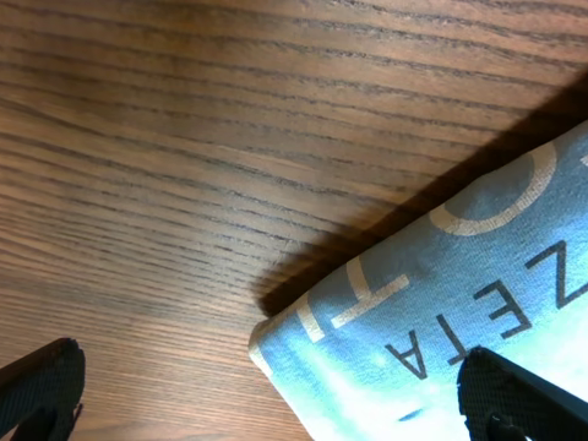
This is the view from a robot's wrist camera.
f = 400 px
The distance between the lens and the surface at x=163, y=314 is 16.4 centimetres.
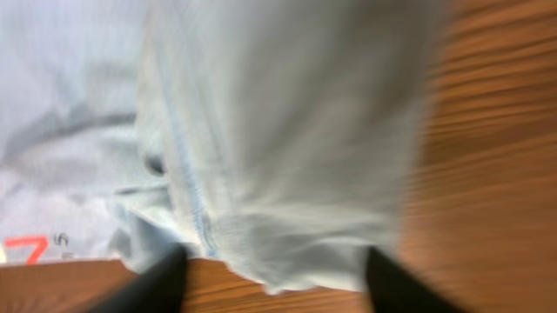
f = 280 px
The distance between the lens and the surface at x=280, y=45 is 12.6 centimetres.
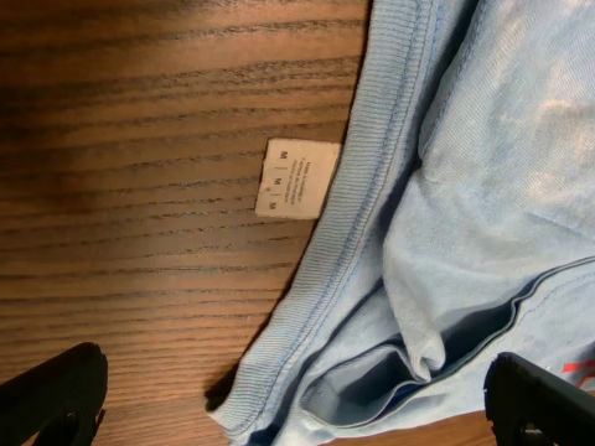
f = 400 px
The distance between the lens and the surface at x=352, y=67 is 11.5 centimetres.
